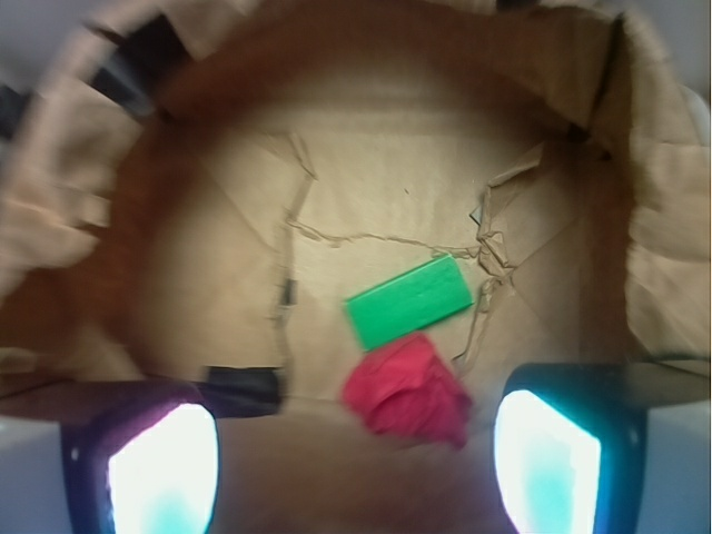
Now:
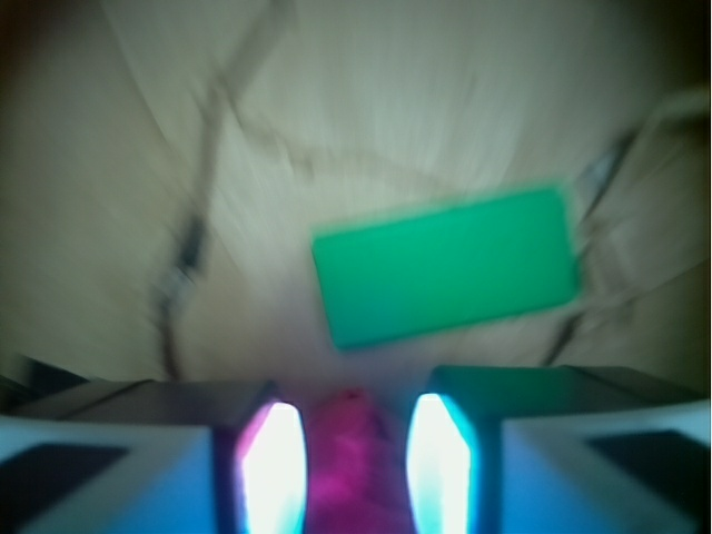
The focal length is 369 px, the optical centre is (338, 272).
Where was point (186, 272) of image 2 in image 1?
[286, 306]
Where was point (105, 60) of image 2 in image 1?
[228, 213]
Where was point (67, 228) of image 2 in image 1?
[224, 297]
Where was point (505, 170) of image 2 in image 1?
[430, 226]
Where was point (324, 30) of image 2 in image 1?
[331, 180]
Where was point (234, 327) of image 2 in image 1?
[316, 328]
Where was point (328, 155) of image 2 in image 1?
[345, 237]
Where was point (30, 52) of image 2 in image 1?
[185, 214]
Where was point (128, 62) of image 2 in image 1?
[241, 212]
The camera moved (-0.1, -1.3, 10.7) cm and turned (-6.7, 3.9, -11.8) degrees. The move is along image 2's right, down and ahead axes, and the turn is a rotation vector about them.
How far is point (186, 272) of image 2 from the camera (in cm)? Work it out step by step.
In image 1: (286, 306)
Lens distortion: small
Without the rotation = (286, 306) rotated by (6.7, -3.9, 11.8) degrees = (259, 249)
Shift in x = 259 − 186 = 73 px
Pixels from centre = 259 − 338 = -79 px
Depth = (focal length × move right − pixels from centre × move ahead) / shift = (369 × (-0.1) − (-79) × 10.7) / 73 = (-36.9 − (-845.3)) / 73 = 808.4 / 73 = 11.1 cm
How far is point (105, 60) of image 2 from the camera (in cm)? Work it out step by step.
In image 1: (228, 213)
Lens distortion: too large to triangulate
Depth ≈ 9.9 cm
